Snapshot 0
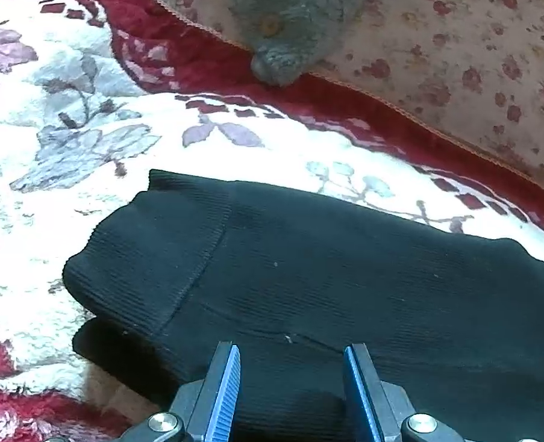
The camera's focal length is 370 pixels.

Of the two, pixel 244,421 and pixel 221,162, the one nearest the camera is pixel 244,421.
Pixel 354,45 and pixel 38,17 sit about 37.6 cm from each other.
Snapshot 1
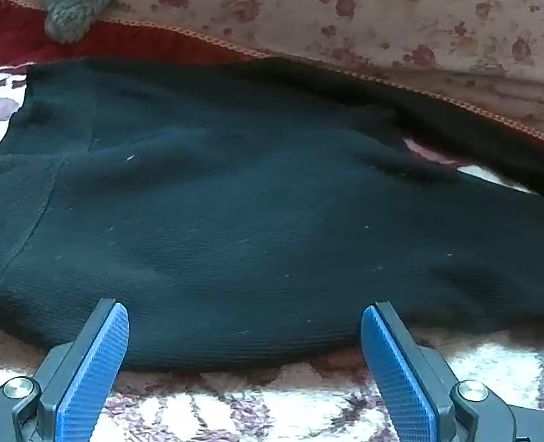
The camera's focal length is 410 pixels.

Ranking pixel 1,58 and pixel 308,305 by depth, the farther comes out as pixel 1,58.
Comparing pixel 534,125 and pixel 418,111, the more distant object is pixel 534,125.
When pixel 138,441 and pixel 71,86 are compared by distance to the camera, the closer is pixel 138,441.
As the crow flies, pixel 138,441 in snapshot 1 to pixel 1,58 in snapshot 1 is 42.3 cm.
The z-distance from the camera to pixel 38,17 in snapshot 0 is 31.3 cm.
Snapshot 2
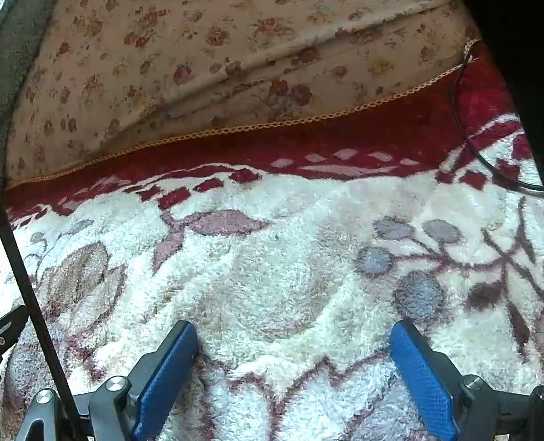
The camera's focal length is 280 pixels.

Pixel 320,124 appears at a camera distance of 29.7 cm.
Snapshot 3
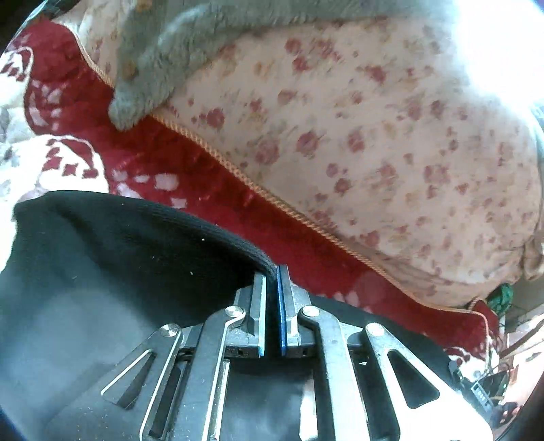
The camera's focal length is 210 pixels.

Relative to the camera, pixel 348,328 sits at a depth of 7.1 cm.
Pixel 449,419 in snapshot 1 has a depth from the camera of 7.0 cm.
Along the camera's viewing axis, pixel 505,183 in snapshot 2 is 16.0 cm out.
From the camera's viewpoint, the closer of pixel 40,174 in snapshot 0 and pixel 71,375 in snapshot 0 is pixel 71,375 in snapshot 0.
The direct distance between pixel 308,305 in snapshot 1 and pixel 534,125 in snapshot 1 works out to 38.0 cm.
